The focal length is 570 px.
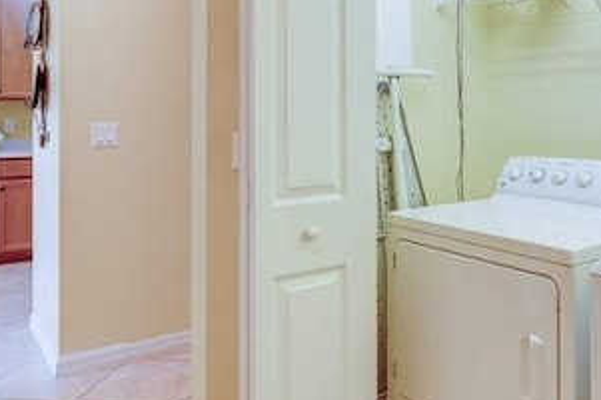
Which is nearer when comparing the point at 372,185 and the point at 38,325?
the point at 372,185

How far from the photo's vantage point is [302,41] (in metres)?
1.44

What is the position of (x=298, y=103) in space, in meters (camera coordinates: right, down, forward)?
(0.00, -0.25, 1.45)

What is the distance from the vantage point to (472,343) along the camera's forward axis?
5.01ft

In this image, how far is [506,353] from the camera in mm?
1430

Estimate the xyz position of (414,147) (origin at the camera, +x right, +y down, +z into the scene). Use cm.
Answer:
(46, -22, 224)

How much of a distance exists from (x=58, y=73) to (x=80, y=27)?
238mm

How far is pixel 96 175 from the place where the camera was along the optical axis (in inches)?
117

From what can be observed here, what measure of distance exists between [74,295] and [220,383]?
4.48ft

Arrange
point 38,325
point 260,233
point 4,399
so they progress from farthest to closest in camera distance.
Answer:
point 38,325 > point 4,399 > point 260,233

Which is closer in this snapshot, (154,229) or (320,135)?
(320,135)

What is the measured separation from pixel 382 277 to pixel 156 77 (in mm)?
1713

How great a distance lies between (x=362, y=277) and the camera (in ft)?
5.41

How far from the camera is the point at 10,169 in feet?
16.5

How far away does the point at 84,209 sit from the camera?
2953 millimetres

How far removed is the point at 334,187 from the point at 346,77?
30 cm

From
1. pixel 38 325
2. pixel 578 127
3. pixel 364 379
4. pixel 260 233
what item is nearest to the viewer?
pixel 260 233

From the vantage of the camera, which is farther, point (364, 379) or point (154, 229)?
point (154, 229)

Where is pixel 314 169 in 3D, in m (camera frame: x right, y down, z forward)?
(0.04, -0.09, 1.51)

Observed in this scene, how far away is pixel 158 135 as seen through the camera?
10.2 ft

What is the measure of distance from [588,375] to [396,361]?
64 cm

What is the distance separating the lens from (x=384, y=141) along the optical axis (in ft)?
6.63

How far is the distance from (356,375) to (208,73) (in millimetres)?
975
